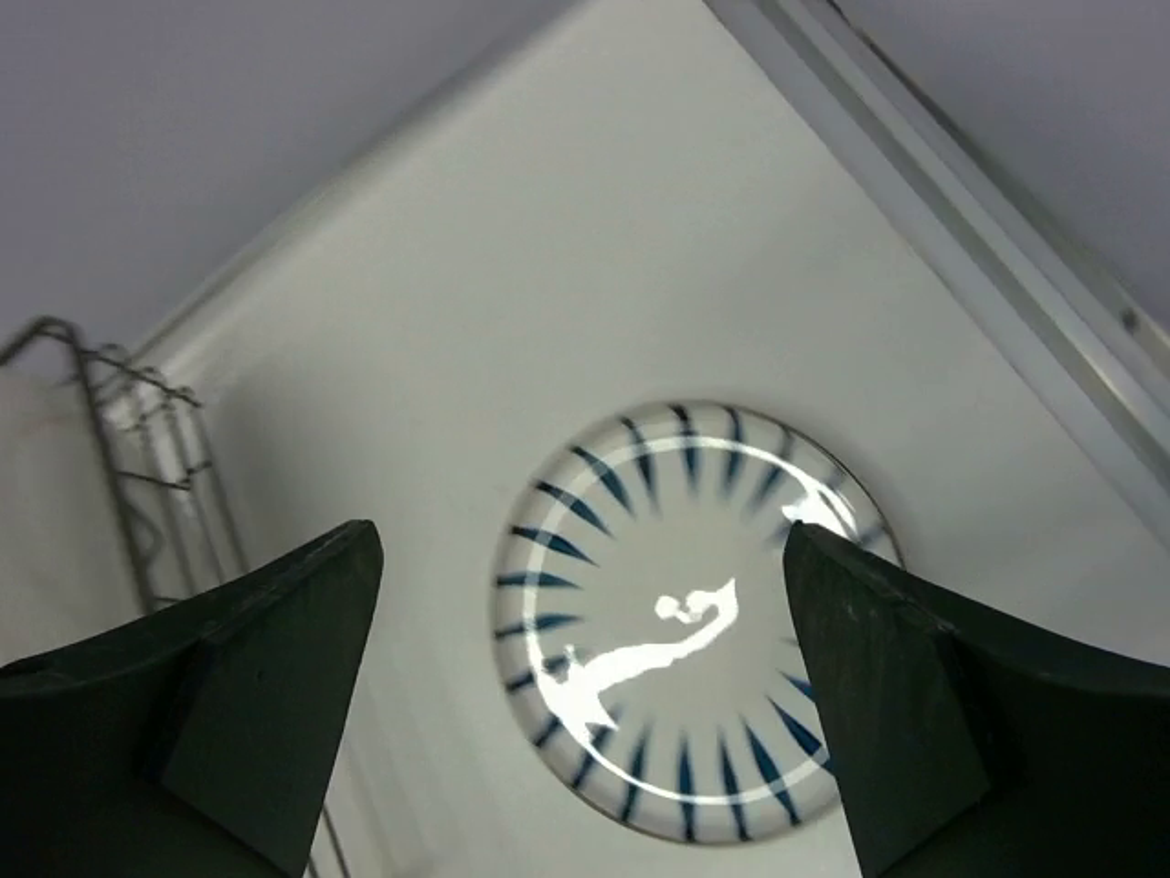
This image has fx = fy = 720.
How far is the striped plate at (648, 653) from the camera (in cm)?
35.0
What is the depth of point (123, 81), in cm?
38.9
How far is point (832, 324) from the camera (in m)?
0.35
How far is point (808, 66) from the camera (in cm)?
38.1
